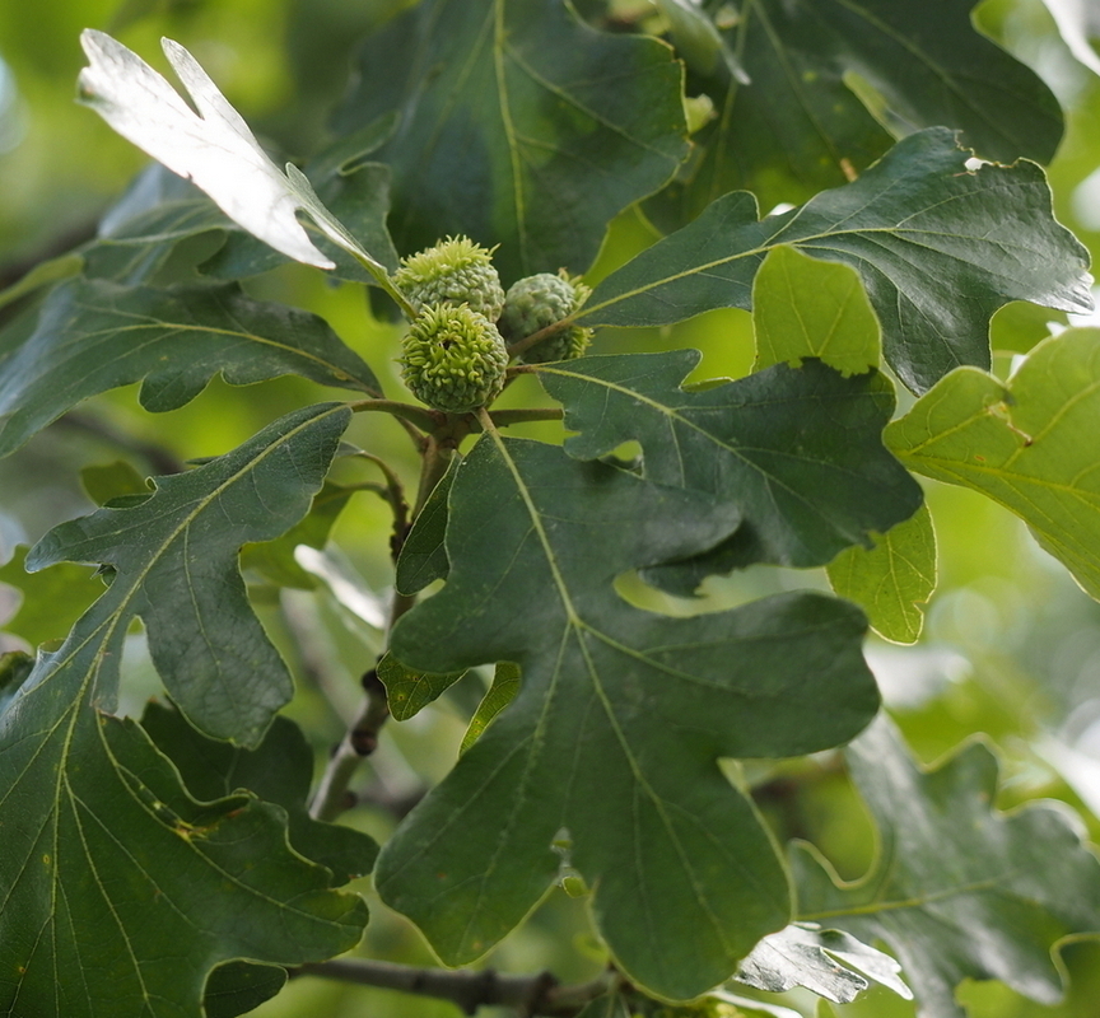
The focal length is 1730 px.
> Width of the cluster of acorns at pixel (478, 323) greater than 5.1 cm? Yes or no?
No
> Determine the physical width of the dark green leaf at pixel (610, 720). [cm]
Around 9.1 cm
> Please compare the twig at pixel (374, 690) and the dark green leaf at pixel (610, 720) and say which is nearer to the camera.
The dark green leaf
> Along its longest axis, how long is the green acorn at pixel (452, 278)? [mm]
Around 22 mm
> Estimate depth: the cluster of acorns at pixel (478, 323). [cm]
Around 34.0 cm
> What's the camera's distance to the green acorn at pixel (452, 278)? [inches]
Around 13.8 in
